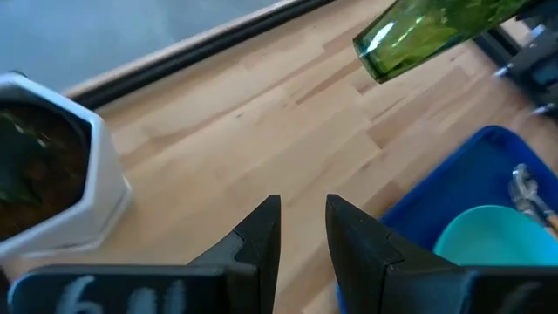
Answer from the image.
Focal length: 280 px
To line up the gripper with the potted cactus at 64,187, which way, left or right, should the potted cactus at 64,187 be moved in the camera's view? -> right
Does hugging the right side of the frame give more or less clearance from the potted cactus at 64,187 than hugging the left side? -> more
